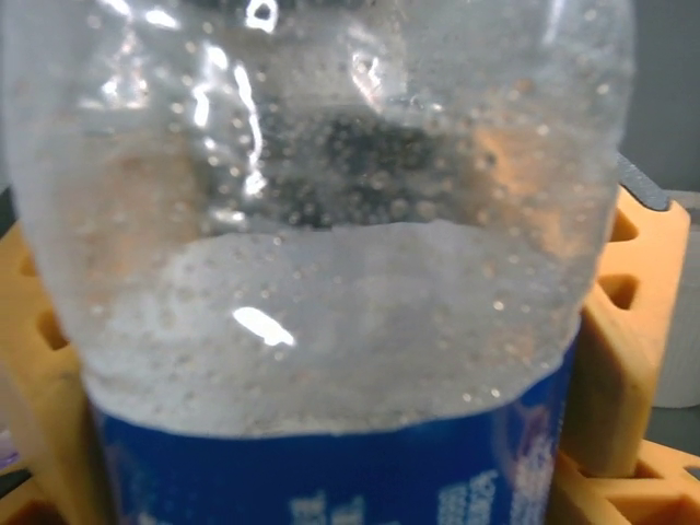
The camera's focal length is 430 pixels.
Query: What's the depth to point (636,152)? I need it in cm.
Result: 75.4cm
Query: is point (642,282) nearer to camera compared to point (646,164)
Result: yes
Query: I want to know how far point (123,505) is from the camera. I need it in cm.
Result: 5.3cm
